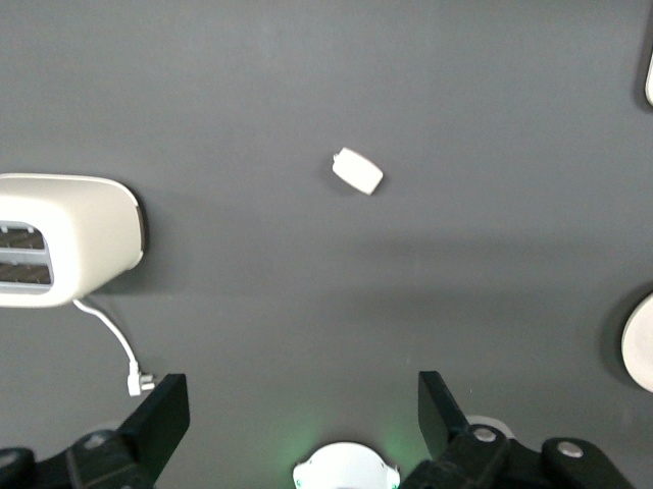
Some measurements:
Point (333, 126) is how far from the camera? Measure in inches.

20.9 inches

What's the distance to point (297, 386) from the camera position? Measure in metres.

0.659 metres

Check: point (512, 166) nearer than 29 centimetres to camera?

no

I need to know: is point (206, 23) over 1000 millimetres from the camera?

no

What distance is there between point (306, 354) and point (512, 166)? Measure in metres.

0.415 metres

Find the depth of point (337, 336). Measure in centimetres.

62.7 centimetres

